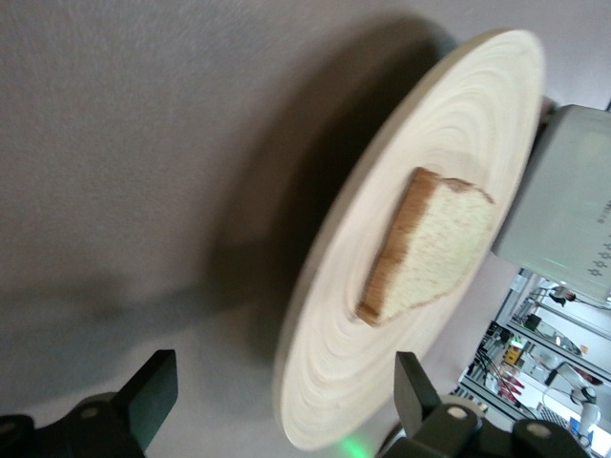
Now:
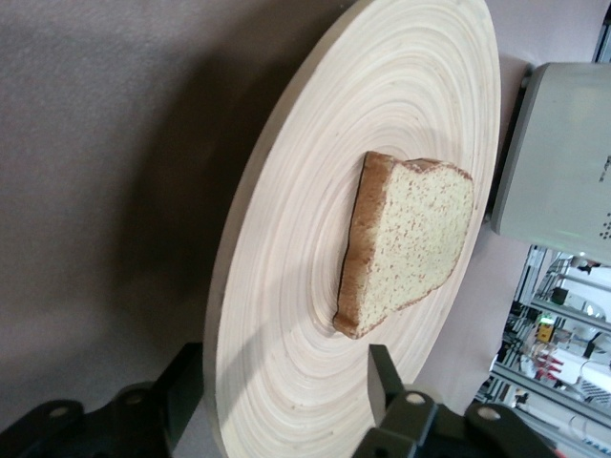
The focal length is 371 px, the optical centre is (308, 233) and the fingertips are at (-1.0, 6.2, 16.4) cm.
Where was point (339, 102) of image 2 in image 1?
[414, 125]
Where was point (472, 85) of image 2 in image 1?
[512, 121]
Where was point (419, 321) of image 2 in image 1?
[422, 321]
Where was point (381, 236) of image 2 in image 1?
[414, 241]
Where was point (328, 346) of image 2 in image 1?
[349, 330]
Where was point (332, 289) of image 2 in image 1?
[363, 281]
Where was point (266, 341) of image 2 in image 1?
[313, 315]
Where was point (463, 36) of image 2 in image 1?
[517, 80]
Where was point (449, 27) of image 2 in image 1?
[509, 72]
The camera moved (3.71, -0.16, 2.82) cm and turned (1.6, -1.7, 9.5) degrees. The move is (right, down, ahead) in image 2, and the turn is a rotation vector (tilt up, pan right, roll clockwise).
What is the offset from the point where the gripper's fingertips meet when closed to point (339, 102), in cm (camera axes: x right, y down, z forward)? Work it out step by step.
In image 1: (414, 125)
Lens distortion: small
Corrected for the turn = (414, 125) rotated by (-1.6, 1.7, -9.5) degrees = (407, 118)
Disparity in x = 407 - 339 = 68 px
Pixels from centre = 407 - 308 = 99 px
Depth = (focal length × move right - pixels from centre × move ahead) / disparity = (371 × 3.71 - 99 × 2.82) / 68 = (1376.41 - 279.18) / 68 = 1097.23 / 68 = 16.1 cm
Right of the camera = (x - centre x) × depth / focal length = (339 - 308) × 16.1 / 371 = 1.3 cm
Down from the camera = (y - centre y) × depth / focal length = (102 - 233) × 16.1 / 371 = -5.7 cm
Offset = (right, down, depth) - fingertips = (1.3, -5.7, 16.1) - (-1.0, 6.2, 16.4) = (2.3, -11.9, -0.3) cm
Between the fingers? no
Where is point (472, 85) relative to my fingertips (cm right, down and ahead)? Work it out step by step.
In image 1: (512, 121)
Lens distortion: small
Corrected for the turn = (512, 121) rotated by (-1.6, 1.7, -9.5) degrees = (504, 97)
Disparity in x = 504 - 472 = 32 px
Pixels from centre = 504 - 308 = 196 px
Depth = (focal length × move right - pixels from centre × move ahead) / disparity = (371 × 3.71 - 196 × 2.82) / 32 = (1376.41 - 552.72) / 32 = 823.69 / 32 = 25.7 cm
Right of the camera = (x - centre x) × depth / focal length = (472 - 308) × 25.7 / 371 = 11.4 cm
Down from the camera = (y - centre y) × depth / focal length = (85 - 233) × 25.7 / 371 = -10.3 cm
Offset = (right, down, depth) - fingertips = (11.4, -10.3, 25.7) - (-1.0, 6.2, 16.4) = (12.4, -16.5, 9.3) cm
Between the fingers? no
